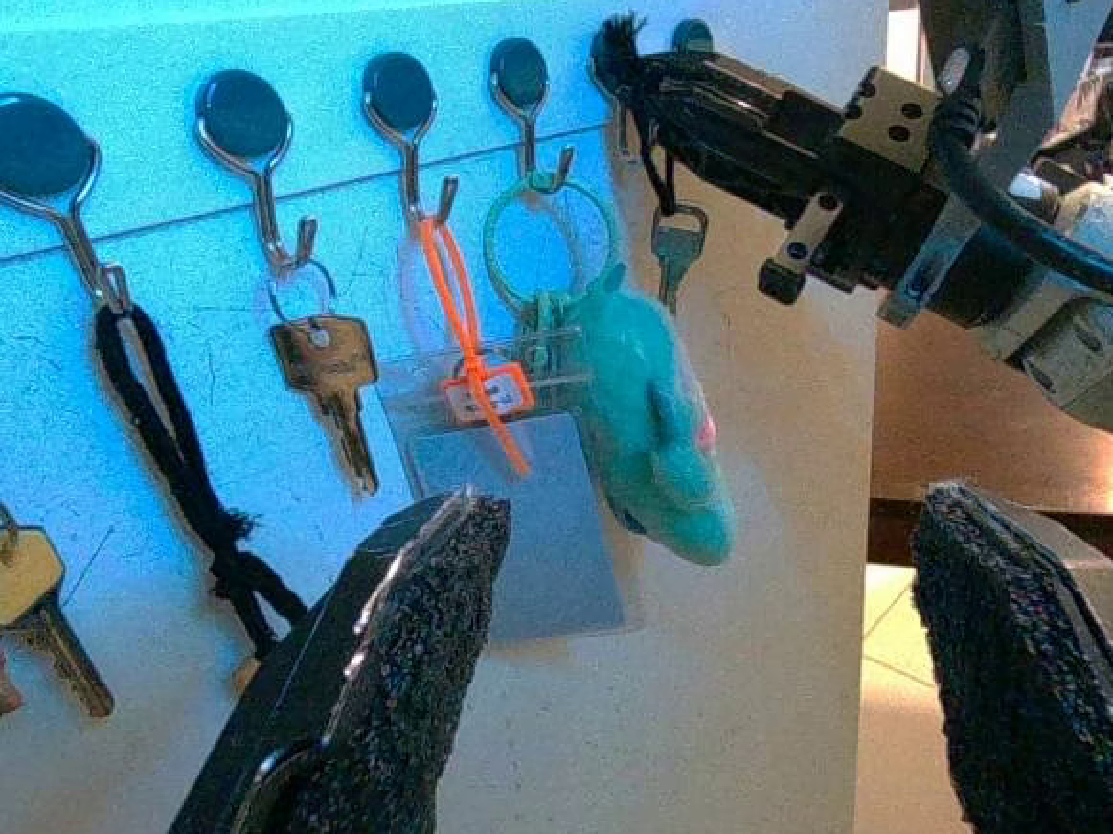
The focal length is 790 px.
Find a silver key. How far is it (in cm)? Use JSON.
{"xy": [679, 244], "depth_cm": 28.7}
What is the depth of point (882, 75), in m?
0.240
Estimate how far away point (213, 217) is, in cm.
17.2
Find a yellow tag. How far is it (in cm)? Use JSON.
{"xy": [35, 570], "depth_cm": 15.2}
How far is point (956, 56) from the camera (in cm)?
20.4
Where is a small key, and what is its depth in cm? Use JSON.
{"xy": [326, 353], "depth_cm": 19.5}
